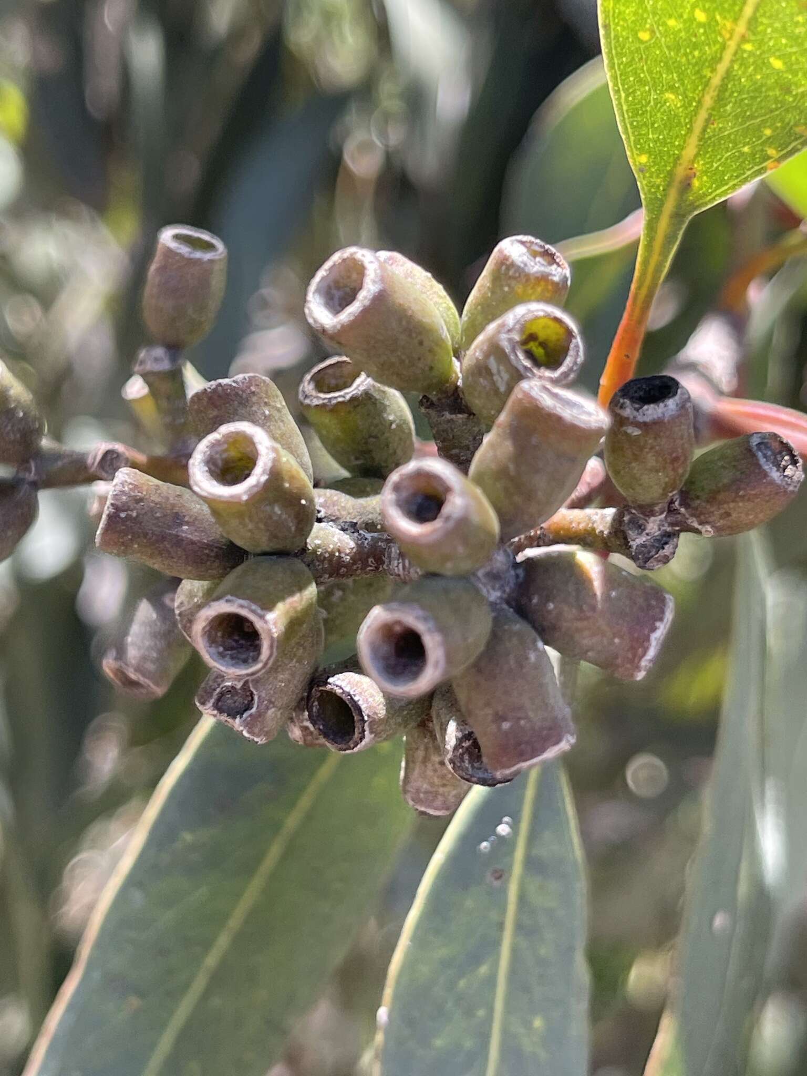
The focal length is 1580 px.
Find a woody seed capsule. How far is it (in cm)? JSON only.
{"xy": [381, 322], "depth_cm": 12.0}
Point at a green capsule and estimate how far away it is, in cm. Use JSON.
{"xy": [513, 699], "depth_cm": 11.2}
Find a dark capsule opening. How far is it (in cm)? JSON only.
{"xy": [399, 653], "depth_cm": 10.9}
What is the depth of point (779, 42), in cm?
13.0
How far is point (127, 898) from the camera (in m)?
0.171
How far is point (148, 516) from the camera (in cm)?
12.0
